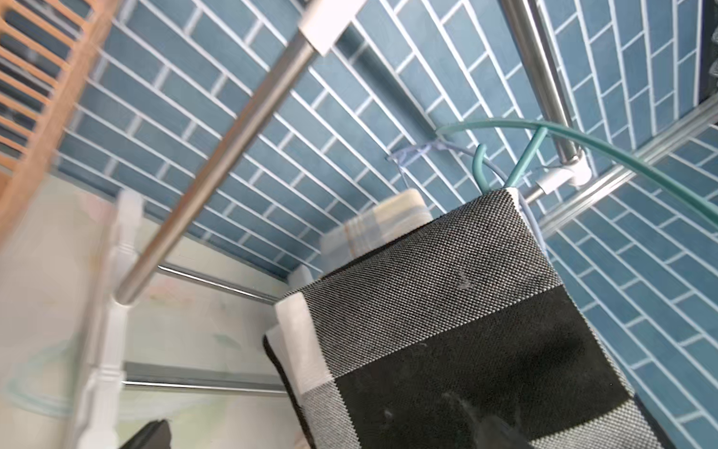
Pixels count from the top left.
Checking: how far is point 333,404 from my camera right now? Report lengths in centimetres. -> around 23.2 centimetres
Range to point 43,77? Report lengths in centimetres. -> around 33.6 centimetres
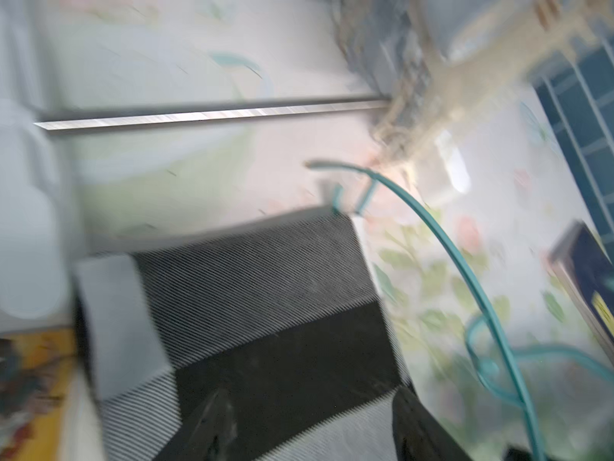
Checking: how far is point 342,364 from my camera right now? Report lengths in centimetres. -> around 20.1 centimetres
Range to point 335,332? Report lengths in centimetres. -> around 20.6 centimetres
